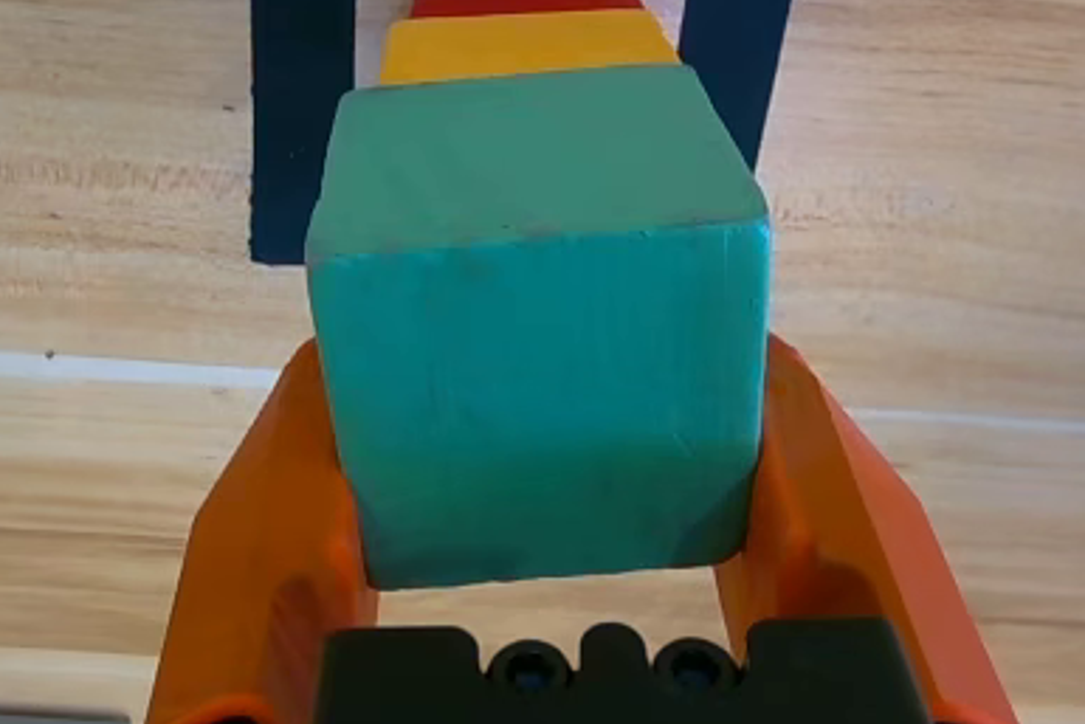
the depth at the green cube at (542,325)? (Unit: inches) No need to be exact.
4 inches.
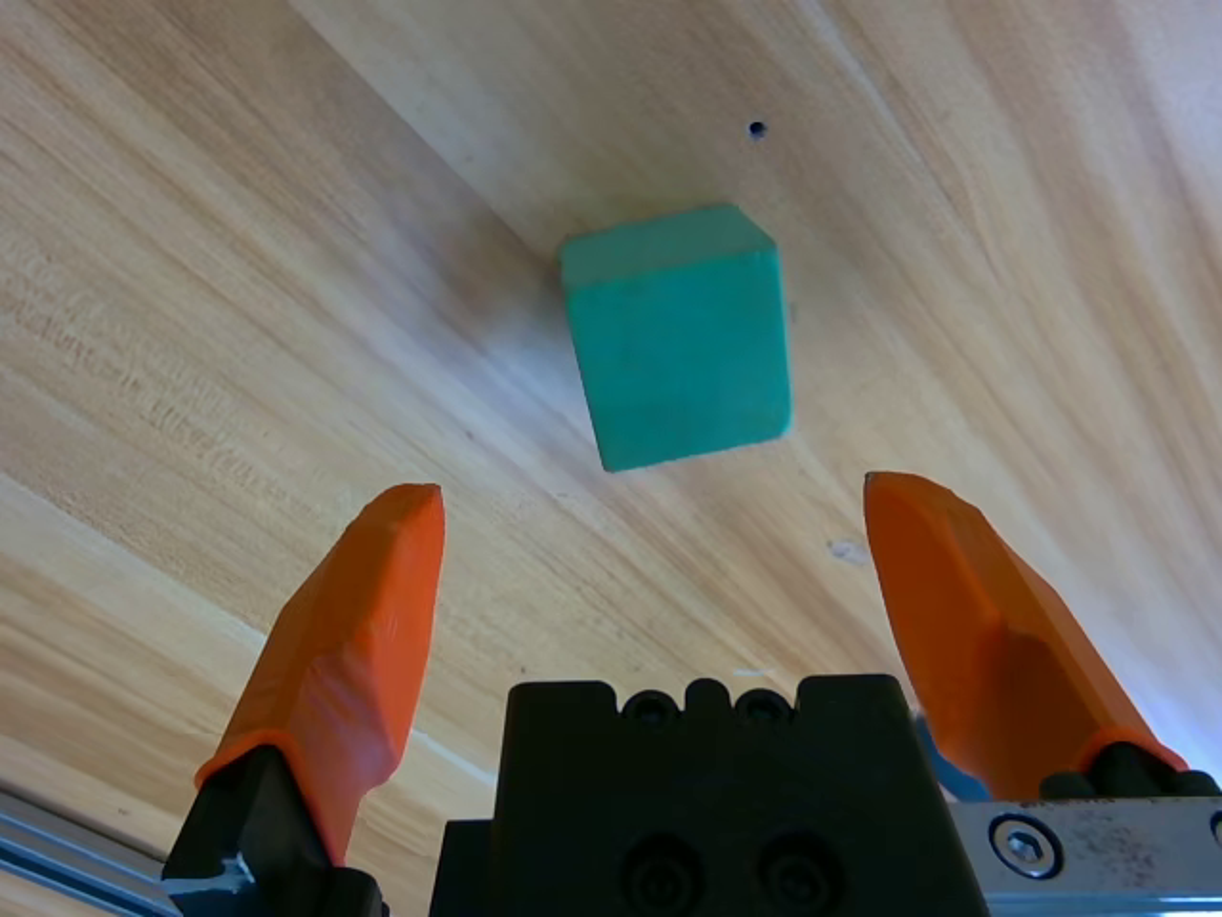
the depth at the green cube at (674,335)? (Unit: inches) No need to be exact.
6 inches.
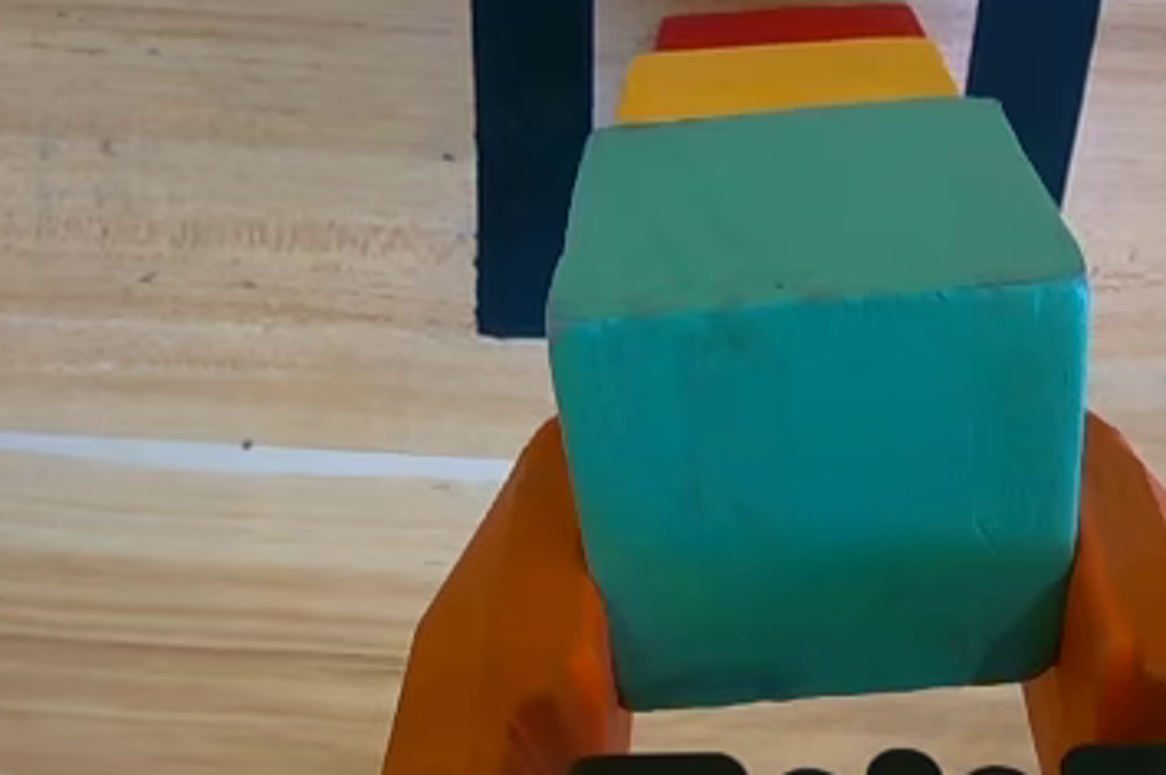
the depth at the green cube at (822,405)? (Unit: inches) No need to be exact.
4 inches.
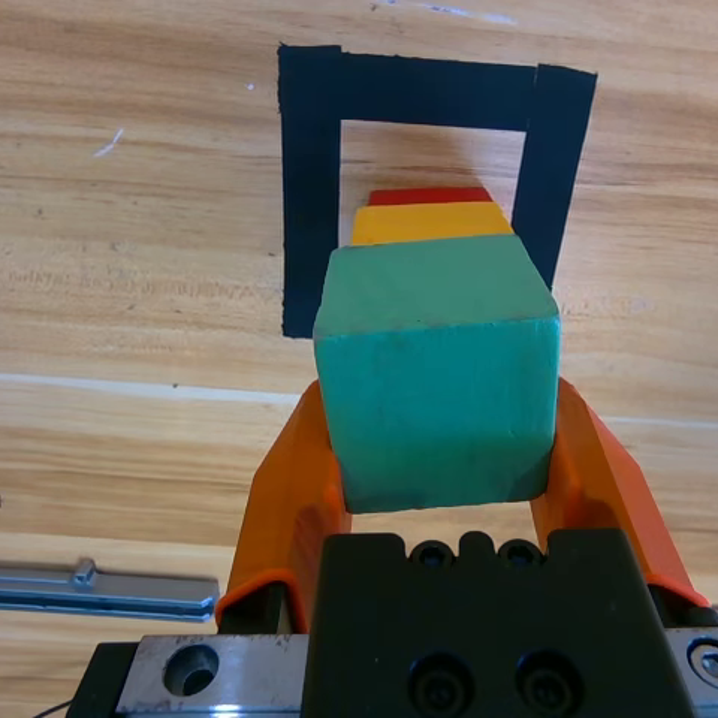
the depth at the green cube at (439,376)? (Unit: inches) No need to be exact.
4 inches.
